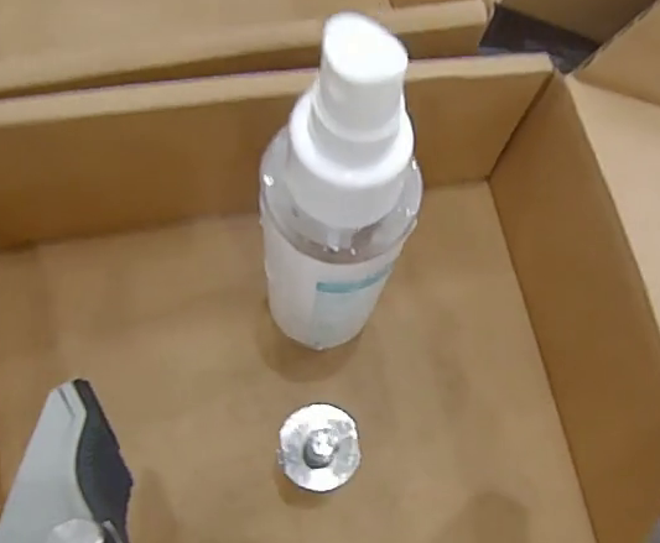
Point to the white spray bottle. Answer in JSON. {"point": [341, 200]}
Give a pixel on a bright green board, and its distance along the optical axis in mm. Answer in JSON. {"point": null, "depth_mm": null}
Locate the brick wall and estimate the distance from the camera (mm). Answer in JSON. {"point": null, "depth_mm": null}
